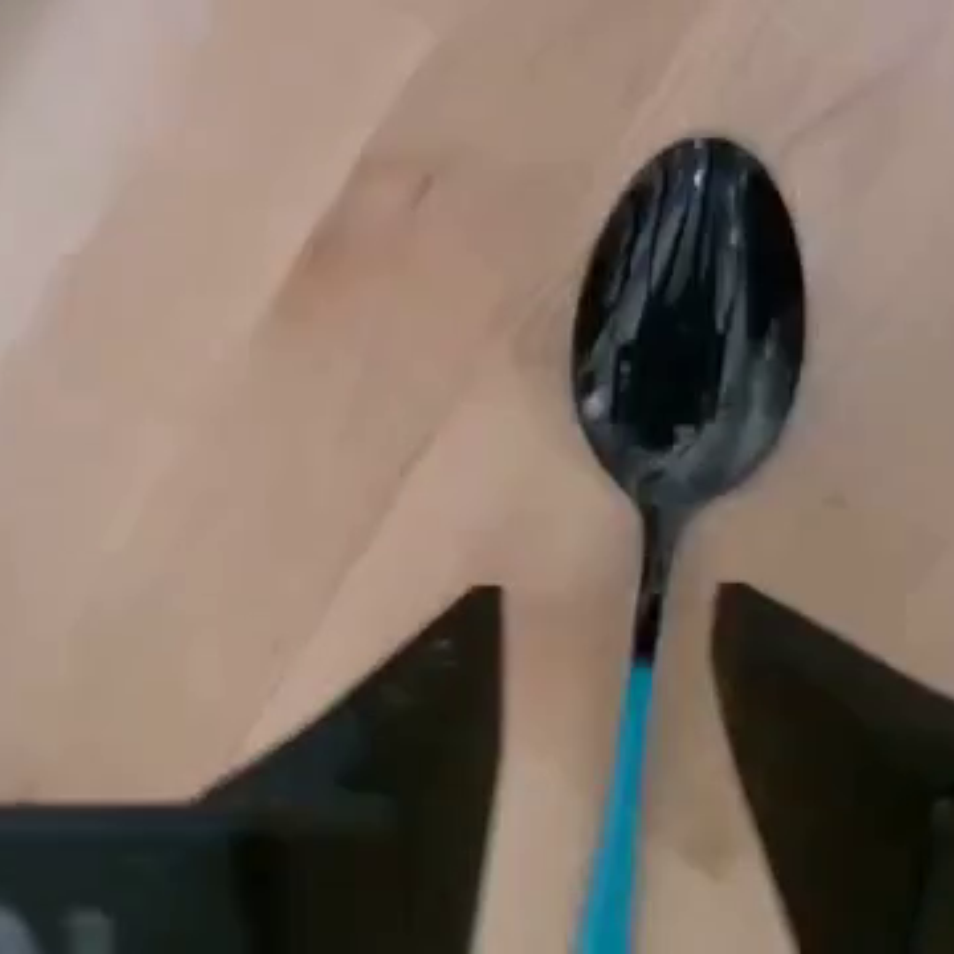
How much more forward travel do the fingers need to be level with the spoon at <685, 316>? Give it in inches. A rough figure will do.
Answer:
about 2 in
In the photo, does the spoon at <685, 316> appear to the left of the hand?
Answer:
no
